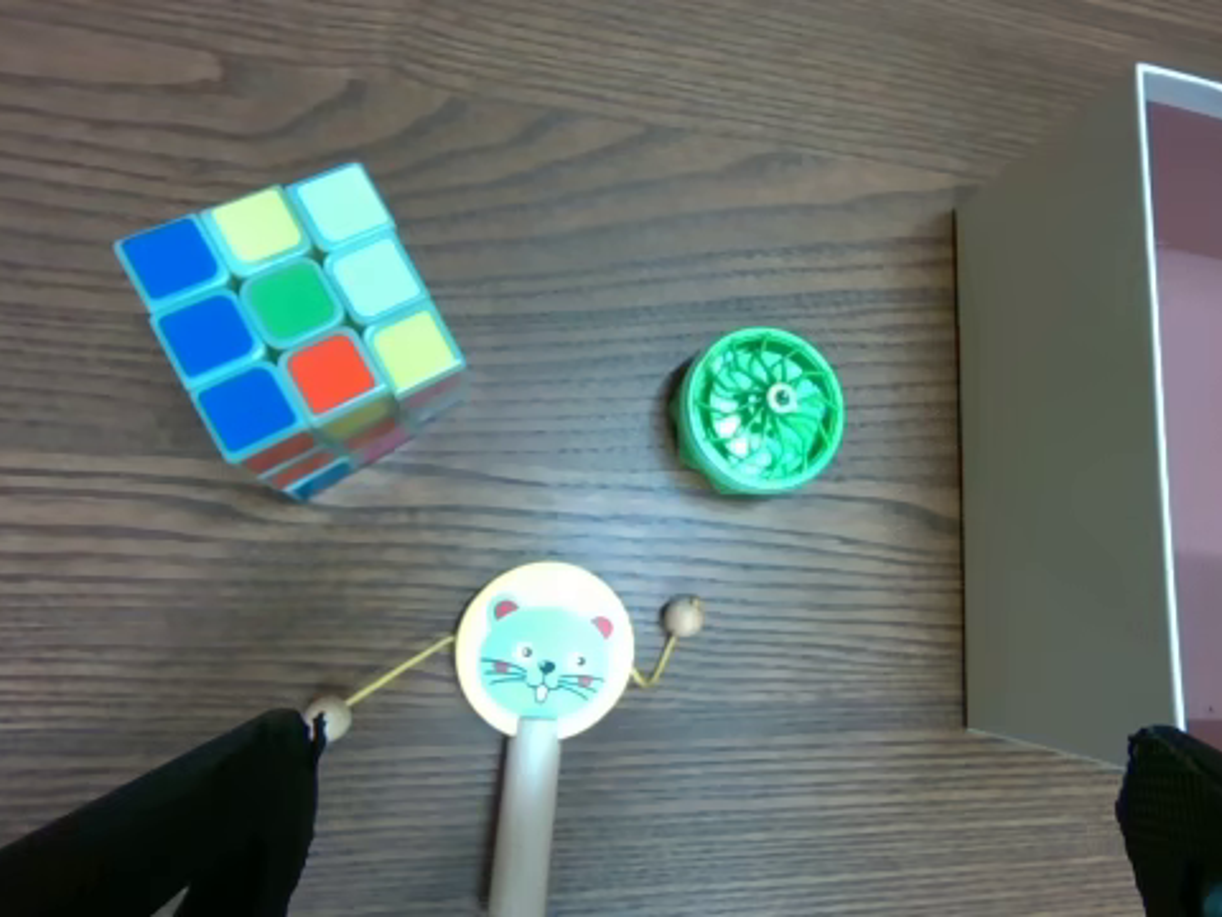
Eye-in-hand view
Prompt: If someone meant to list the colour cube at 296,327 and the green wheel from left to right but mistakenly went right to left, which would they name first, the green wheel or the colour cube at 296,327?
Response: the green wheel

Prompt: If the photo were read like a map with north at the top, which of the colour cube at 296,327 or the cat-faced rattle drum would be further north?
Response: the colour cube

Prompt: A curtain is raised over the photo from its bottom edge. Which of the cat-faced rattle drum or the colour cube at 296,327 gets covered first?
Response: the cat-faced rattle drum

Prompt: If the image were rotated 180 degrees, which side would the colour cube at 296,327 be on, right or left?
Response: right

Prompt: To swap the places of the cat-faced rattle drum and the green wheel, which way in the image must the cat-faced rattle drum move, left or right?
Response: right

